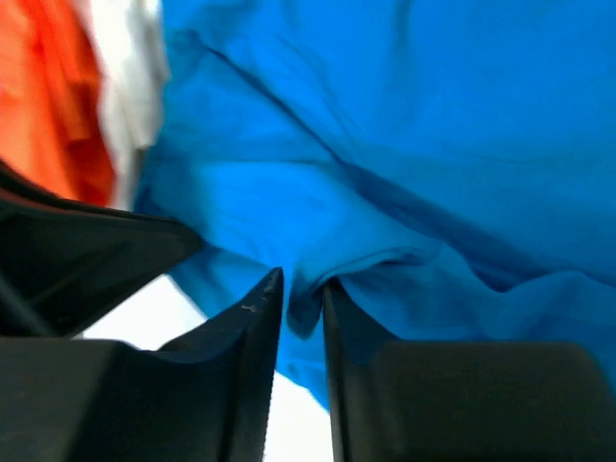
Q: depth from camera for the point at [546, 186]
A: about 12.1 cm
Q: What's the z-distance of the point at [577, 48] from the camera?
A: about 10.9 cm
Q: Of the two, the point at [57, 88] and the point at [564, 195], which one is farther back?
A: the point at [57, 88]
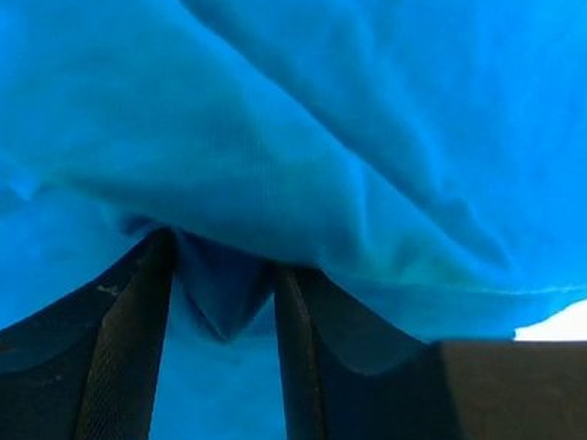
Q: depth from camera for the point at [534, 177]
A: about 13.6 cm
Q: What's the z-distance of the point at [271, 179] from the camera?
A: about 11.6 cm
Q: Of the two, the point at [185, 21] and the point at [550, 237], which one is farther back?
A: the point at [550, 237]
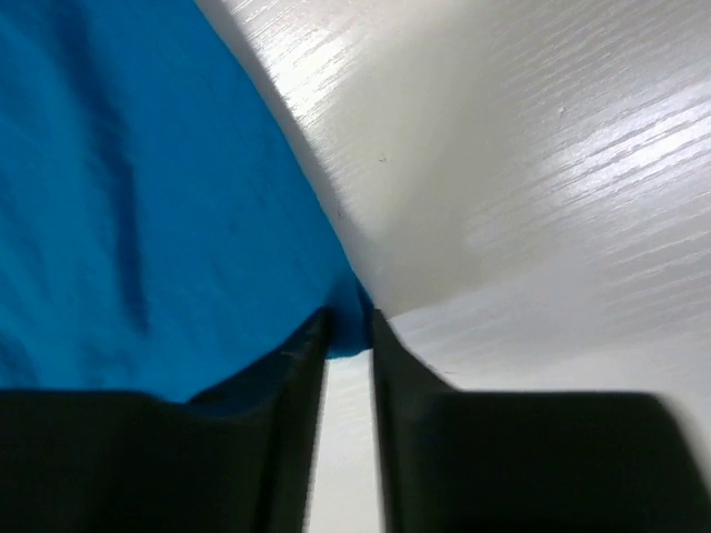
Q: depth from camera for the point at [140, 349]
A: about 17.1 cm
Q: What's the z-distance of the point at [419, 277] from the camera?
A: about 14.2 cm
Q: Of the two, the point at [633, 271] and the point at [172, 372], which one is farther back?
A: the point at [172, 372]
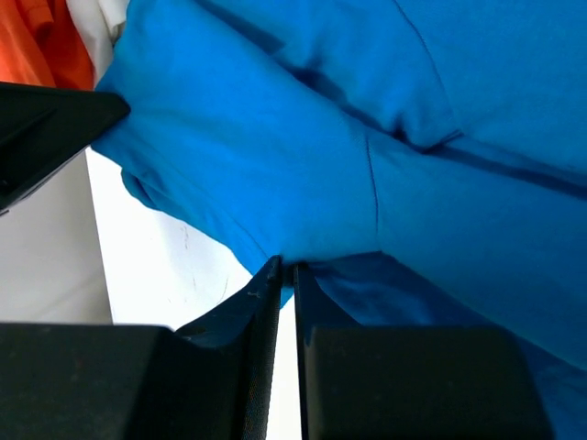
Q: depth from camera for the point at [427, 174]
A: about 11.4 cm
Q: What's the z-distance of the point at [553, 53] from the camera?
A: about 8.9 cm
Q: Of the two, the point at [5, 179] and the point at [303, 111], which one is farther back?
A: the point at [5, 179]
